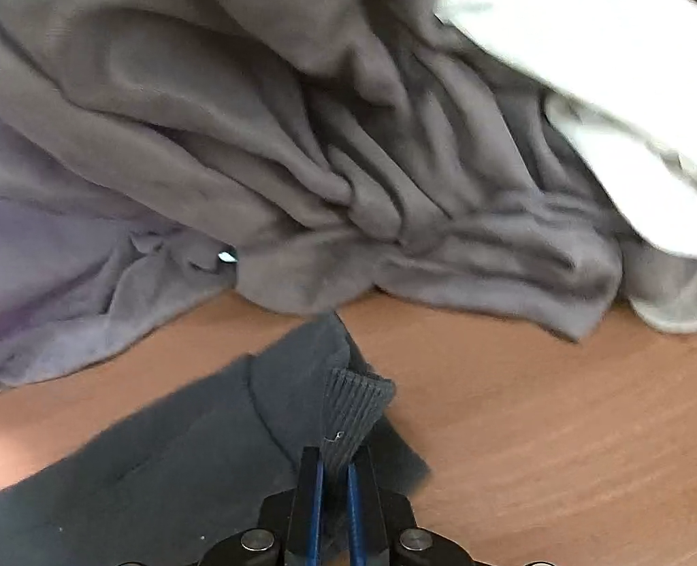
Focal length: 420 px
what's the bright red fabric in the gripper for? it's dark grey, not red
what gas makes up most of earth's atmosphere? nitrogen
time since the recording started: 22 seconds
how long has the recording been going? 22 seconds
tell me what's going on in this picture a gripper is pinching the ribbed edge of a dark piece of fabric lying on a brown wood-look surface. a rumpled pile of greyish cloth is behind it, with something white at the top right.
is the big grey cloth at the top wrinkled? yes, it's bunched up in lots of folds.
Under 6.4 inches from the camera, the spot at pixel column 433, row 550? Yes
